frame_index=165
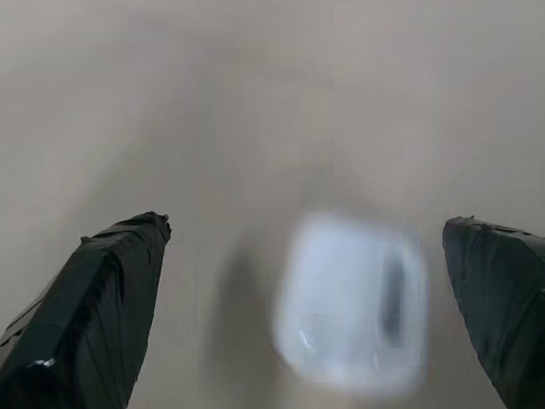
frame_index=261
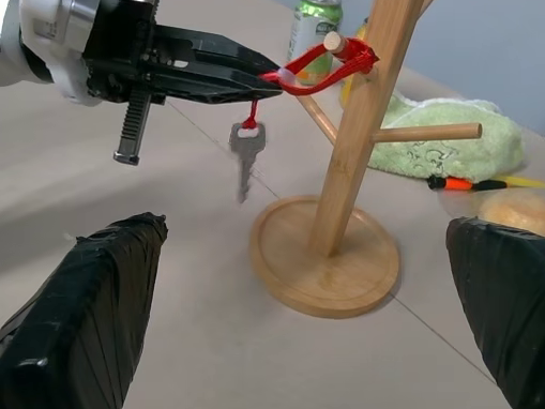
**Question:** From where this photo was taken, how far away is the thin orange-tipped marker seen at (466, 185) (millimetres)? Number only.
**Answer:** 430

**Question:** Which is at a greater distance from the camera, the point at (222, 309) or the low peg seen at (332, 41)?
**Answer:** point at (222, 309)

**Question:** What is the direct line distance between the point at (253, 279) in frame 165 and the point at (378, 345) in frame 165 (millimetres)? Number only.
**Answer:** 43

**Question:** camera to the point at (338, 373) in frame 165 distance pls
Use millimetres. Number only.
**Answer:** 124

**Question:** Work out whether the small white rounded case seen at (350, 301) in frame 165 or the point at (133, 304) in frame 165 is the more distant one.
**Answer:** small white rounded case seen at (350, 301) in frame 165

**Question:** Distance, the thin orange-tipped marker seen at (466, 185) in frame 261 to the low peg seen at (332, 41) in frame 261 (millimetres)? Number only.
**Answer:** 283

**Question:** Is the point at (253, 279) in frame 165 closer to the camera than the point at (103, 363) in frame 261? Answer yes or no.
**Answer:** No

